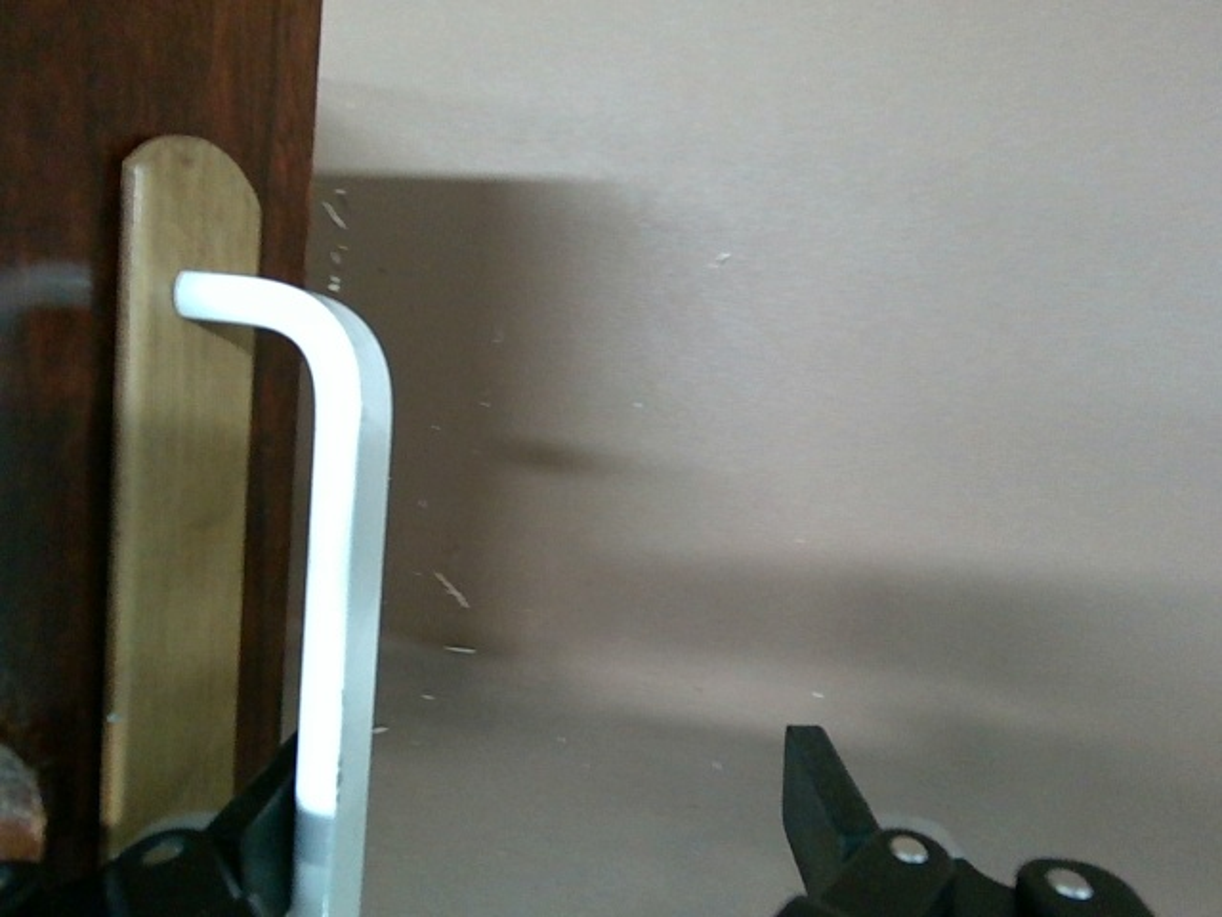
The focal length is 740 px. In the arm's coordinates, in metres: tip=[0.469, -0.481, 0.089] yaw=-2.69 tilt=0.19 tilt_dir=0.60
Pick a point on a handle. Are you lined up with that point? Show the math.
Handle: pixel (344, 574)
Going straight down, the gripper lands at: (639, 612)
Offset right in the picture ~ -0.019 m
Offset up in the picture ~ 0.053 m
Picture right, in the arm's axes = (cos(yaw), sin(yaw)) = (cos(-2.69), sin(-2.69)) = (-0.900, -0.436)
Picture up, in the arm's axes = (-sin(yaw), cos(yaw)) = (0.436, -0.900)
Move = offset right * picture right + offset up * picture up = -0.019 * (-0.900, -0.436) + 0.053 * (0.436, -0.900) = (0.040, -0.039) m
New position = tip + move = (0.469, -0.481) + (0.040, -0.039) = (0.509, -0.520) m
Distance to move = sqrt(0.040**2 + (-0.039)**2) = 0.056 m
Lined up (within 0.02 m)? 0.056 >= 0.02, so no
